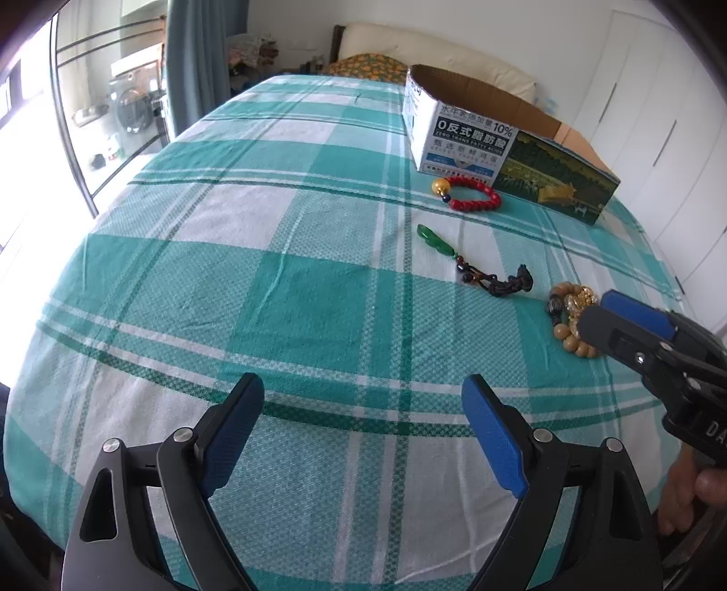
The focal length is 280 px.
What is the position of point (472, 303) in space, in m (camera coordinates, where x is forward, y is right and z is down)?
(0.169, 0.071, 0.002)

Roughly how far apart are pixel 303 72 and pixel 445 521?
2692 mm

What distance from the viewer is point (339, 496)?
9.8 centimetres

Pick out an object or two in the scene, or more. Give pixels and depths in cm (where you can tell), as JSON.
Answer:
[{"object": "red bead bracelet", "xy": [473, 197]}, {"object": "open cardboard box", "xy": [495, 146], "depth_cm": 22.3}, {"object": "dark cord", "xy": [473, 268]}]

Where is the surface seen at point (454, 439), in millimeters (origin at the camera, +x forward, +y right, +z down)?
(119, 45, 67)

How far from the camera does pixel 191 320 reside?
134 mm

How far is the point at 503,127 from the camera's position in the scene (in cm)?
20.5

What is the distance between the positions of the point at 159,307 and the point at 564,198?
15.98 inches

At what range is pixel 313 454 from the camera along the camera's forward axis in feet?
0.35

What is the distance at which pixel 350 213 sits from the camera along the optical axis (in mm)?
204

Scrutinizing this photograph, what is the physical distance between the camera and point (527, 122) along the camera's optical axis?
1.115ft

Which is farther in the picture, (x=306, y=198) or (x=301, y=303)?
(x=306, y=198)

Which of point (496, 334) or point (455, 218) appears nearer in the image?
point (496, 334)

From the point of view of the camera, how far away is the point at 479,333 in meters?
0.16

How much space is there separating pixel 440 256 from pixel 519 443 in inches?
5.72

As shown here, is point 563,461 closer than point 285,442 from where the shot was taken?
Yes

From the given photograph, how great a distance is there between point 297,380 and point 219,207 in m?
0.15

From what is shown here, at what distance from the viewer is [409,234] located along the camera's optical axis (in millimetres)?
199
